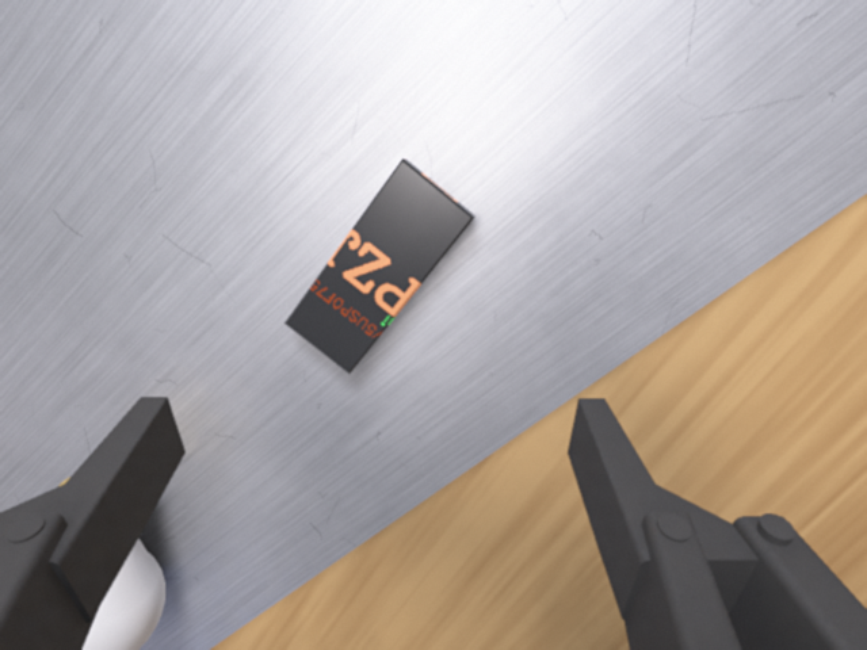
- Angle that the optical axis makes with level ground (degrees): 73 degrees
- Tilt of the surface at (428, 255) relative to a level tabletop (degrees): 0 degrees
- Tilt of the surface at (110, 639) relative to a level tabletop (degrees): 50 degrees
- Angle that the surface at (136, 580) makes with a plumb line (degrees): 3 degrees
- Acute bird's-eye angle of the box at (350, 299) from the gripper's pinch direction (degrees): 52 degrees
